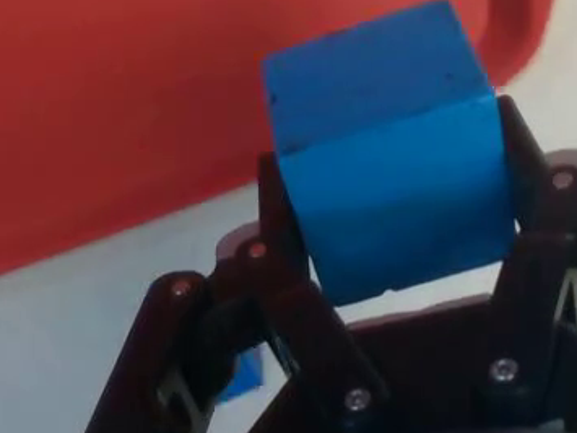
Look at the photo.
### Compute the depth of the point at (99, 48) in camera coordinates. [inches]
14.0 in

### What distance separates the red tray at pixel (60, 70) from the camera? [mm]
358 mm

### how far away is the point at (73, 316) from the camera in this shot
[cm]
41.6 cm

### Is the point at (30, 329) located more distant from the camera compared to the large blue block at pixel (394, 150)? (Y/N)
Y

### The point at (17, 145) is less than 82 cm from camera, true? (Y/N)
Y

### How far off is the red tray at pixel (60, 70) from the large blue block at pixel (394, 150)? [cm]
19.4 cm

